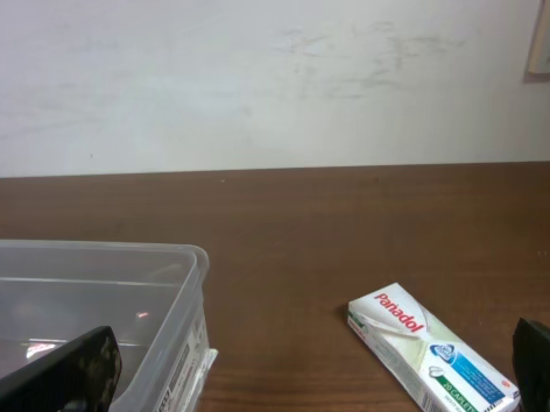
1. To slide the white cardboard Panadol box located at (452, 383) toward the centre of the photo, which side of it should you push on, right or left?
Right.
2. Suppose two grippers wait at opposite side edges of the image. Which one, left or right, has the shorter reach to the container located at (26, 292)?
Left.
